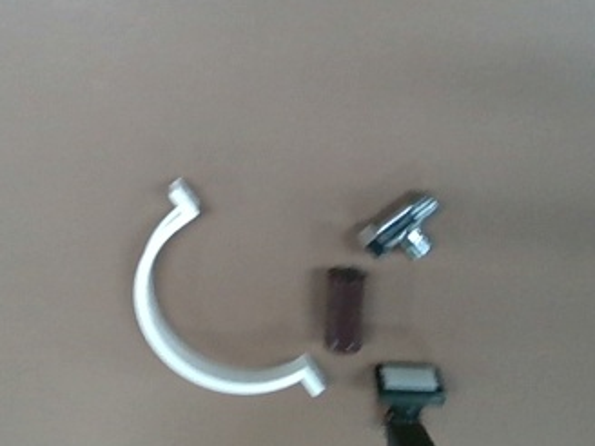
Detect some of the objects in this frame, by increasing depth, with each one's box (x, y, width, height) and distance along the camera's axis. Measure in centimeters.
- shiny metal fitting: [357, 192, 82, 67]; 51.1 cm
- dark brown cylinder: [325, 267, 41, 87]; 52.3 cm
- black plastic part: [374, 363, 72, 61]; 54.7 cm
- white curved handle: [132, 179, 195, 218]; 55.2 cm

